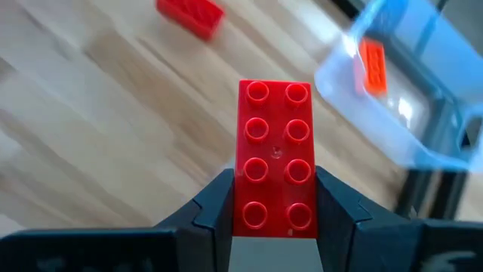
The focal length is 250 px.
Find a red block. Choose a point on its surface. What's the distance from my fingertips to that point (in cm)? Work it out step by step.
Where the fingertips would meet: at (269, 178), depth: about 10.9 cm
Red block: at (275, 159), depth: about 9.5 cm
Forward = object depth - fingertip depth = 9.5 - 10.9 = -1.4 cm
Right of the fingertips: about 0.1 cm
Down from the fingertips: about -1.0 cm
Distance = sqrt(forward^2 + right^2 + down^2) = sqrt((-1.4)^2 + 0.1^2 + (-1.0)^2) = 1.7 cm
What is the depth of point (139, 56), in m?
0.241
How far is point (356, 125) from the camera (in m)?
0.316
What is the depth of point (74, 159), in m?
0.206
